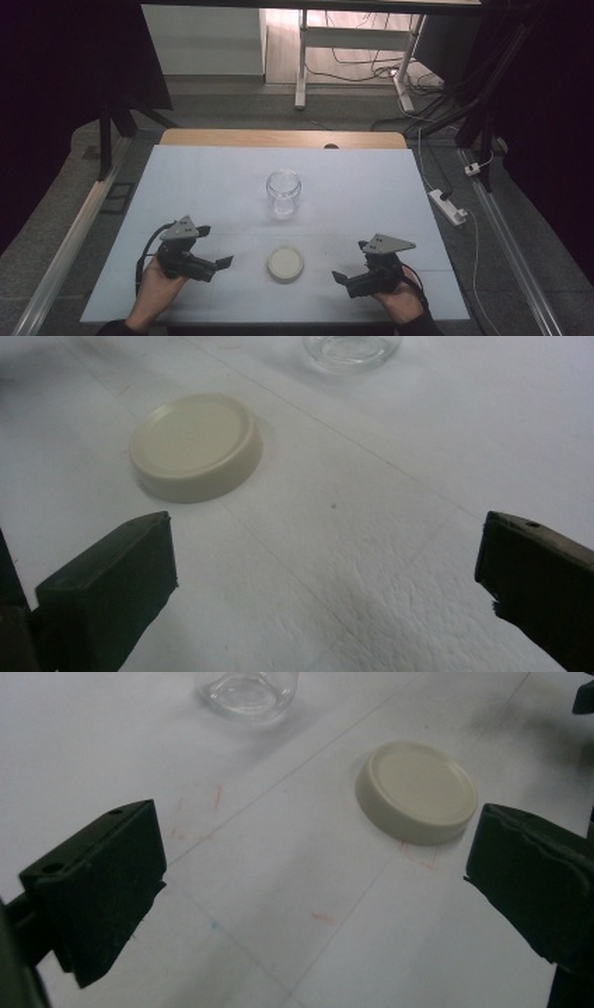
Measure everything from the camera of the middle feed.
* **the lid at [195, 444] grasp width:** 8 cm.
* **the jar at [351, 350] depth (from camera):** 27 cm.
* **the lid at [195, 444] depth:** 19 cm.
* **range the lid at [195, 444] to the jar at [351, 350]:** 17 cm.
